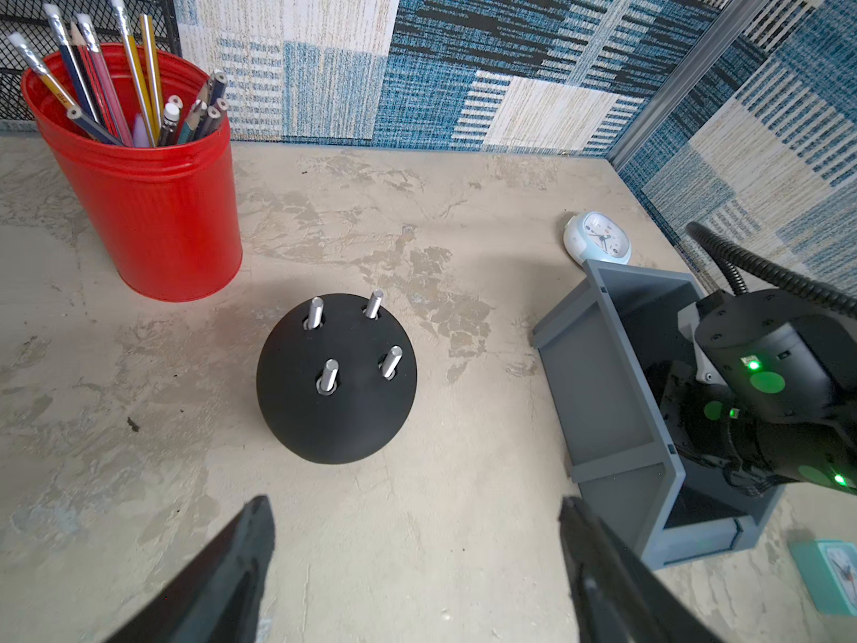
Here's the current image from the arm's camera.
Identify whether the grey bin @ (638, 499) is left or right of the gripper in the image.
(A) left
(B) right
B
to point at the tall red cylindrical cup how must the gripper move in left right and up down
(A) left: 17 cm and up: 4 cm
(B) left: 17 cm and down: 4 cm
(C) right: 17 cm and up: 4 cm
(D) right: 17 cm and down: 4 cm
A
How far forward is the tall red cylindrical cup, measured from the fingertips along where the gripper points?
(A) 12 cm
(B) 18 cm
B
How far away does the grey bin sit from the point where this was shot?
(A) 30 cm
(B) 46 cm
A
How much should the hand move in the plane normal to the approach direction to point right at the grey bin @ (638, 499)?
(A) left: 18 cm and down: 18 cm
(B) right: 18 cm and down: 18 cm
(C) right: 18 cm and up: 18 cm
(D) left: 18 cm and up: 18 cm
B
